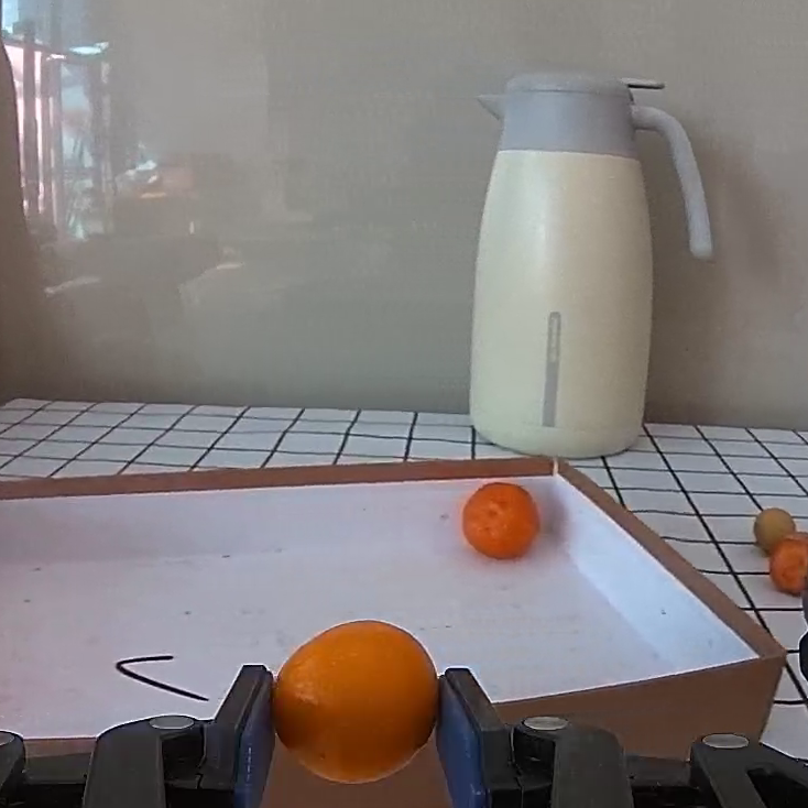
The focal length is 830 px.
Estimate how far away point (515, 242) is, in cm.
53.8
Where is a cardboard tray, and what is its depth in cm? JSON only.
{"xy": [85, 606], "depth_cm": 36.5}
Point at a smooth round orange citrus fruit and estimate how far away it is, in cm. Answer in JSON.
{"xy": [501, 521], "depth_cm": 40.4}
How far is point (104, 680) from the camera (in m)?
0.310
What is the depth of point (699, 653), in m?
0.297
